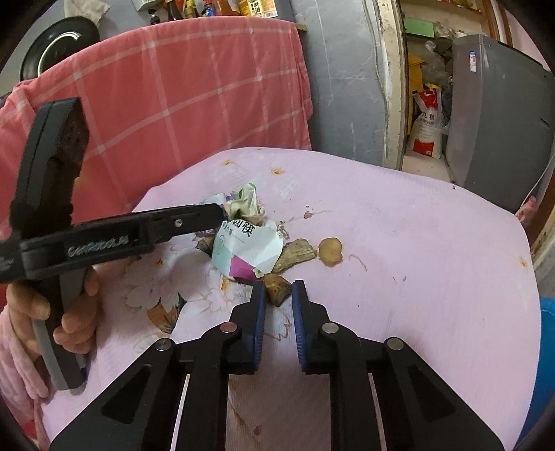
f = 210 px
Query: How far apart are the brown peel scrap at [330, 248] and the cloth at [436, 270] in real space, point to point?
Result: Approximately 79 mm.
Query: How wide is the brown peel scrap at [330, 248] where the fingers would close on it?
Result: The brown peel scrap at [330, 248]: about 16 mm.
